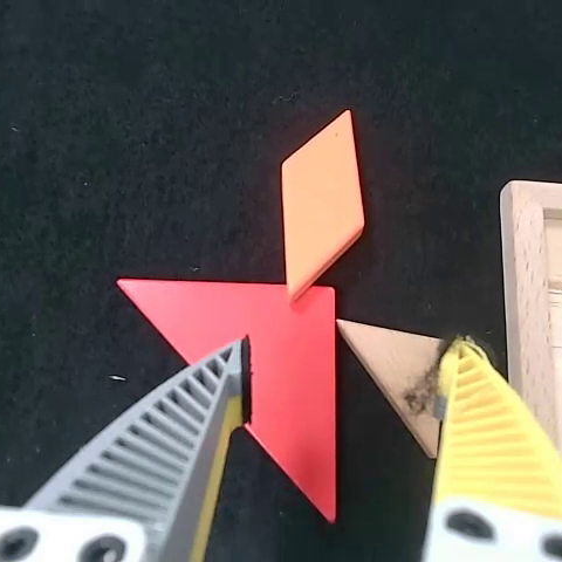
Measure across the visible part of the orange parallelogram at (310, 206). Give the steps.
Real span ≈ 2.6 cm
Opposite edges: (283, 208), (362, 203)
Span in the image = √((362 - 283)² + (208 - 203)²) = 79 px
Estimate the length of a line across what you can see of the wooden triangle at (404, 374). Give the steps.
Real span ≈ 2.3 cm
Opposite edges: (382, 391), (441, 349)
Span in the image = √((441 - 382)² + (391 - 349)²) = 72 px
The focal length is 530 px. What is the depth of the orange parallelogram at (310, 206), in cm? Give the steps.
Depth = focal length · real span / span in the image = 530 · 2.6 / 79 = 17.4 cm
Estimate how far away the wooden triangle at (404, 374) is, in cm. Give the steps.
Depth = focal length · real span / span in the image = 530 · 2.3 / 72 = 16.9 cm
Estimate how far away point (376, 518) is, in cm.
15.3
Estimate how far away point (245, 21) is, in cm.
20.8
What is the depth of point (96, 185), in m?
0.19
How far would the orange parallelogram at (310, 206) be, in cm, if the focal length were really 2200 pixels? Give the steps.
Depth = focal length · real span / span in the image = 2200 · 2.6 / 79 = 72.4 cm
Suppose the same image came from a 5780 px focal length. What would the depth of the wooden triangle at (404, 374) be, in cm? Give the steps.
Depth = focal length · real span / span in the image = 5780 · 2.3 / 72 = 184.6 cm
